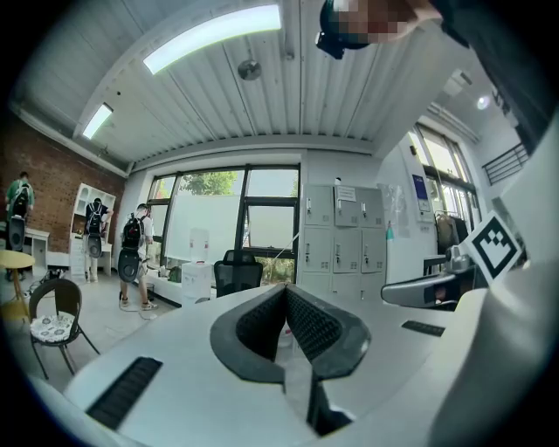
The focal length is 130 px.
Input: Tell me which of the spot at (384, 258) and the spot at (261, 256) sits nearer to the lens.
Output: the spot at (384, 258)
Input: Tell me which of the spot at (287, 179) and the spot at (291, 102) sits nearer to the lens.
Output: the spot at (291, 102)
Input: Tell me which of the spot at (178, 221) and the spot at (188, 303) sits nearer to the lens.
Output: the spot at (188, 303)
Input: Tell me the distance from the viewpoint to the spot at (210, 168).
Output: 2.30 m
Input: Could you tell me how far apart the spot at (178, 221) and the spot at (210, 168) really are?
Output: 1.20 m
